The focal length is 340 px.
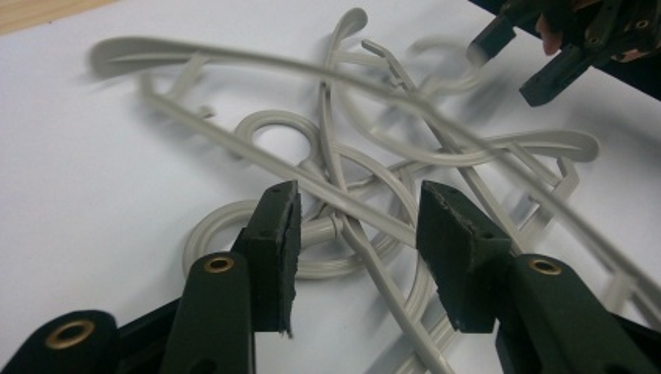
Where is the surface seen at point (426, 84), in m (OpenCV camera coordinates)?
(0.090, -0.094, 0.312)

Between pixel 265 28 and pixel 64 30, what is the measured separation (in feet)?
0.534

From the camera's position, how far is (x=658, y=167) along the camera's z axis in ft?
1.012

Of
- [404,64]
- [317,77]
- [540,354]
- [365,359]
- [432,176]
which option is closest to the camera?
[540,354]

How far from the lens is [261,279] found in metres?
0.073

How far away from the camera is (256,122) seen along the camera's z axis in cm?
24.6

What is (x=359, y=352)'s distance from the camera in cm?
17.2

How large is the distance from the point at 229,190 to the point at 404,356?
138 millimetres

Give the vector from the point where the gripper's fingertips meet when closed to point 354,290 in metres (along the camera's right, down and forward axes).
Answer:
(0.004, 0.052, 0.078)

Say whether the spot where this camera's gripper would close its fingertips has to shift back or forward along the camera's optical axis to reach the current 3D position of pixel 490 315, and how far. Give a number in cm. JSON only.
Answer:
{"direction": "back", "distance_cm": 3.7}

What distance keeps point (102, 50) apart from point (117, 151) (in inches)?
4.25

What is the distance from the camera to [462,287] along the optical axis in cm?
7.5

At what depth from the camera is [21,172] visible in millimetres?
196

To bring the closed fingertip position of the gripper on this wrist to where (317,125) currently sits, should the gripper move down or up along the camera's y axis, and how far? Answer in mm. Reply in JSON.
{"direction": "up", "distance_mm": 53}

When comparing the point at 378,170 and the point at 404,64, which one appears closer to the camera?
the point at 378,170

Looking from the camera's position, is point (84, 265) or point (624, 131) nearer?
point (84, 265)

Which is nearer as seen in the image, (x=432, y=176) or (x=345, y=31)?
(x=432, y=176)

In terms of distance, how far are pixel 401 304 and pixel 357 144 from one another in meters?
0.122

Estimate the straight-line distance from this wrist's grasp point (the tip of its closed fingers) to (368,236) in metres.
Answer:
0.103

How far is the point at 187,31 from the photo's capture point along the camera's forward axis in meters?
0.296

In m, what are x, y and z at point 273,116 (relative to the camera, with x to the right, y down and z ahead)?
(-0.041, -0.052, 0.251)

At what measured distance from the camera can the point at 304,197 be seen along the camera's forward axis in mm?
216

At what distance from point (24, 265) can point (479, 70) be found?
1.263 feet

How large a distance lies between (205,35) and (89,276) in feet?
0.724

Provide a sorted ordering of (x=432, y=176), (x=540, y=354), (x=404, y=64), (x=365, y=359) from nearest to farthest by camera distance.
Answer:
(x=540, y=354), (x=365, y=359), (x=432, y=176), (x=404, y=64)

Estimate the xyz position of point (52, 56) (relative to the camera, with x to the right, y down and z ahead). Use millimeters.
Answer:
(-208, -97, 252)

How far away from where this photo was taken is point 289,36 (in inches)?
12.53
